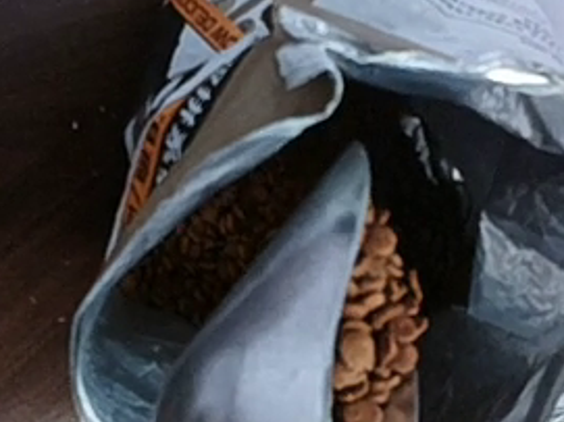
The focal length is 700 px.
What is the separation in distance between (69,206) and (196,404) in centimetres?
23.3

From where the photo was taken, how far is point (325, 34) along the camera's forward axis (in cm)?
14.5

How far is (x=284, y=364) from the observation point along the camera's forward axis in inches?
3.77

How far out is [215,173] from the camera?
0.466 feet

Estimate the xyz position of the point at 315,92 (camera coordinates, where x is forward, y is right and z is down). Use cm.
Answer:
(13.9, 0.7, -2.4)

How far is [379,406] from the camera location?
0.139 m

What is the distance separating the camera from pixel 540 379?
204 millimetres

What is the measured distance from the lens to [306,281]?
0.349ft

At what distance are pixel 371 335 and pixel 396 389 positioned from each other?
13 millimetres

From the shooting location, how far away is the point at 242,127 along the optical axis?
5.66 inches

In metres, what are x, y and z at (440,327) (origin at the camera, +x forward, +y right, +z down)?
(0.240, 0.056, 0.041)

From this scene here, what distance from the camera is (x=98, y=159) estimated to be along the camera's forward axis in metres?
0.333

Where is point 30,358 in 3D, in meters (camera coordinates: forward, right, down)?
(0.274, -0.105, 0.060)

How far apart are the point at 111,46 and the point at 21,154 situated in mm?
91

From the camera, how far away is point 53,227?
301 millimetres

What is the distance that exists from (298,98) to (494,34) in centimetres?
10.1
